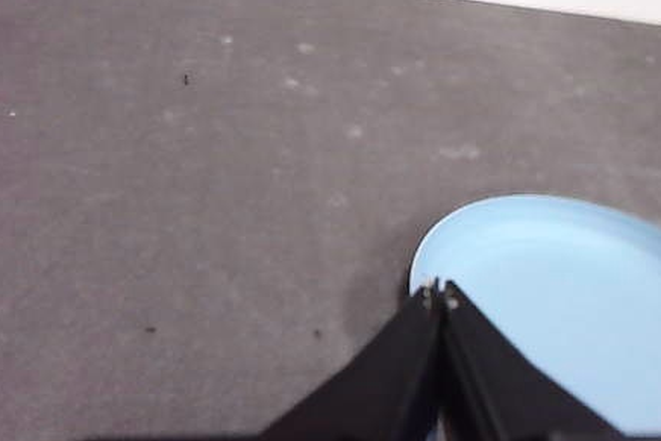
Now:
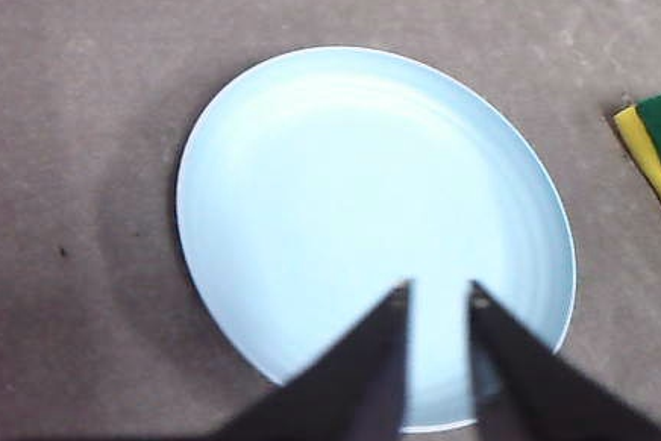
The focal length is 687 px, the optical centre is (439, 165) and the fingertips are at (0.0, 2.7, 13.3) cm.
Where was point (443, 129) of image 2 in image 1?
[642, 268]
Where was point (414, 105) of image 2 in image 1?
[610, 248]
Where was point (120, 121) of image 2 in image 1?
[364, 250]
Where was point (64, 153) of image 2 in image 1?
[322, 267]
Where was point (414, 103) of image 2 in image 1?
[610, 246]
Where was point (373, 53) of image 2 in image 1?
[565, 203]
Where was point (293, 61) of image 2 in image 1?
[500, 204]
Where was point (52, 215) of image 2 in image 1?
[310, 308]
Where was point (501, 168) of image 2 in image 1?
out of view
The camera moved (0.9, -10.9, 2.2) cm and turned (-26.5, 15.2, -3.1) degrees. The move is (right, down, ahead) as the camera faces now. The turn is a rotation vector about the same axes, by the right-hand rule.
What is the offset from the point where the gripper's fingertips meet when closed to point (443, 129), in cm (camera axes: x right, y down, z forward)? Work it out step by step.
Match in image 1: (642, 268)
Lens distortion: small
Corrected for the turn = (642, 268) rotated by (26.5, -15.2, 3.1) degrees = (458, -51)
Disparity in y = -51 - 129 = -180 px
Pixels from centre = -51 - 165 = -216 px
Depth = (focal length * move down - pixels from centre * move ahead) / disparity = (687 * (-10.9) - (-216) * 2.2) / (-180) = (-7488.3 - (-475.2)) / (-180) = -7013.1 / (-180) = 39.0 cm
Right of the camera = (x - centre x) * depth / focal length = (443 - 439) * 39.0 / 687 = 0.2 cm
Down from the camera = (y - centre y) * depth / focal length = (129 - 165) * 39.0 / 687 = -2.0 cm
Offset = (right, down, depth) - fingertips = (0.2, -2.0, 39.0) - (0.0, 2.7, 13.3) = (0.2, -4.7, 25.7) cm
Between the fingers? no
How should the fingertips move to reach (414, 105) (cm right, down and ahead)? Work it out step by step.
Match in image 1: (610, 248)
Lens distortion: small
Corrected for the turn = (610, 248) rotated by (26.5, -15.2, 3.1) degrees = (429, -75)
Disparity in y = -75 - 105 = -180 px
Pixels from centre = -75 - 165 = -240 px
Depth = (focal length * move down - pixels from centre * move ahead) / disparity = (687 * (-10.9) - (-240) * 2.2) / (-180) = (-7488.3 - (-528)) / (-180) = -6960.3 / (-180) = 38.7 cm
Right of the camera = (x - centre x) * depth / focal length = (414 - 439) * 38.7 / 687 = -1.4 cm
Down from the camera = (y - centre y) * depth / focal length = (105 - 165) * 38.7 / 687 = -3.4 cm
Offset = (right, down, depth) - fingertips = (-1.4, -3.4, 38.7) - (0.0, 2.7, 13.3) = (-1.4, -6.1, 25.4) cm
Between the fingers? no
